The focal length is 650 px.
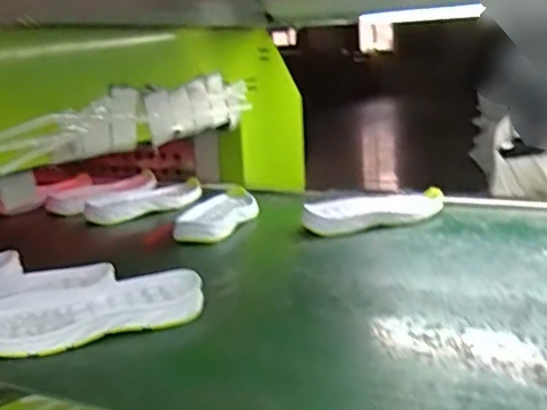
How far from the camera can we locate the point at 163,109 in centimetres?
94.6

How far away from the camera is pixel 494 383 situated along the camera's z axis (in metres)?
0.463

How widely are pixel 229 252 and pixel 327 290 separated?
23.4cm

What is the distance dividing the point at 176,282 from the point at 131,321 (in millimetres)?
62

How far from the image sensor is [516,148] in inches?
48.19

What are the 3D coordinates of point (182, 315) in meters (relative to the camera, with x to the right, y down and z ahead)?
(-0.083, 0.099, 0.591)

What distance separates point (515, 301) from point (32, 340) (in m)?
0.423

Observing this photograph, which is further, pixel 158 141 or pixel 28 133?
pixel 158 141

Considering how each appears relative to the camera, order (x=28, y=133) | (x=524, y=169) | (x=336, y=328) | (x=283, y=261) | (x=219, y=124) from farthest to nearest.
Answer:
(x=524, y=169)
(x=219, y=124)
(x=283, y=261)
(x=28, y=133)
(x=336, y=328)

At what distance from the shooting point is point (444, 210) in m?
0.923

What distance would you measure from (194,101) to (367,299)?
48.9cm

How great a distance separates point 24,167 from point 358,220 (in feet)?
1.368

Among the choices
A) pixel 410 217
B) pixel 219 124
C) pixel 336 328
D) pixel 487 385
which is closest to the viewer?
pixel 487 385

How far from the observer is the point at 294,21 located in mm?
1145

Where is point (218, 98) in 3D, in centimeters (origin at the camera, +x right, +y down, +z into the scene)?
(-9.2, -17.8, 107.3)

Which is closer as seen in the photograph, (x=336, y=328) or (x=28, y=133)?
(x=336, y=328)

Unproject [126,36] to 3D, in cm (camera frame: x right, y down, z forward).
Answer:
(-27.7, -31.7, 120.0)

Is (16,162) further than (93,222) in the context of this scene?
No

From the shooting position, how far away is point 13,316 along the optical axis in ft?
1.967

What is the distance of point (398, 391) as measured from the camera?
456mm

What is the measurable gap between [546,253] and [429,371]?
317 mm

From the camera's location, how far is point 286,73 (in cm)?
127.9

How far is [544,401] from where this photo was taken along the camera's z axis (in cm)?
44.0
